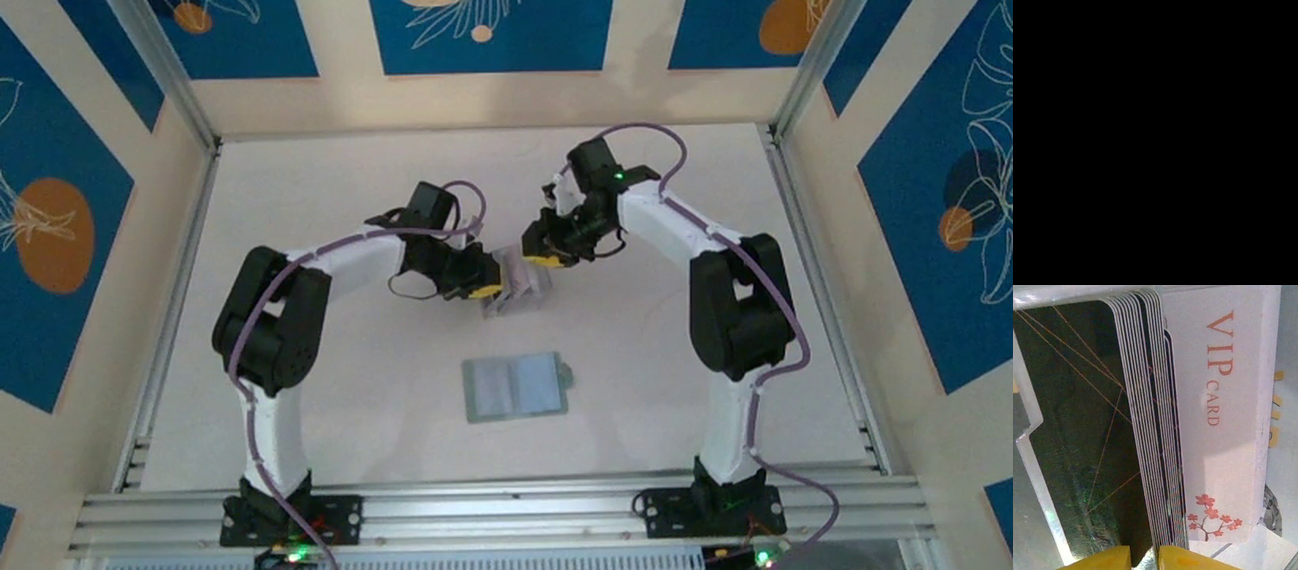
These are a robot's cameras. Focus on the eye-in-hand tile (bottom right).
Query: Looking at this frame, how far are the fingertips from the white card printed VIP @ (1218, 383), in cm? Leave out the unit.
Result: 5.6
Query: how far is the dark card @ (1077, 430) away from the gripper tips
[cm] Leave out the unit.
Result: 4.8
